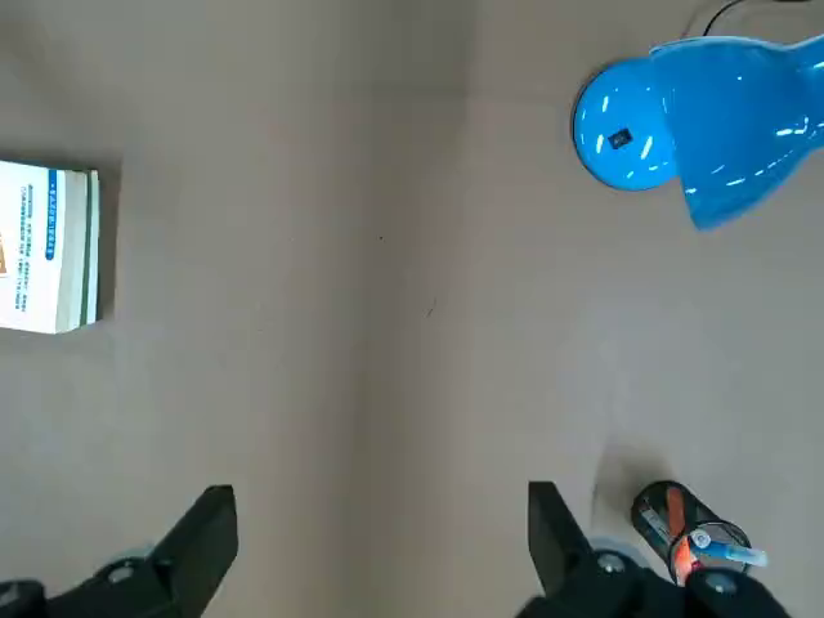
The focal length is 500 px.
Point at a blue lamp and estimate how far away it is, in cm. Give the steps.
Location: (719, 112)
Opposite edges: (697, 39), (699, 228)
Span in the image = √((699 - 697)² + (228 - 39)²) = 189 px
True span ≈ 9.6 cm
Distance = focal length × true span / span in the image = 500 × 9.6 / 189 = 25.4 cm
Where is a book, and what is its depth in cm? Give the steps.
Location: (49, 206)
Opposite edges: (50, 168), (50, 332)
Span in the image = 332 - 168 = 164 px
True span ≈ 16.7 cm
Distance = focal length × true span / span in the image = 500 × 16.7 / 164 = 50.9 cm
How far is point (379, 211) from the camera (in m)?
0.556
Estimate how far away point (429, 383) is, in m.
0.584
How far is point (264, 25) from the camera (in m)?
0.527
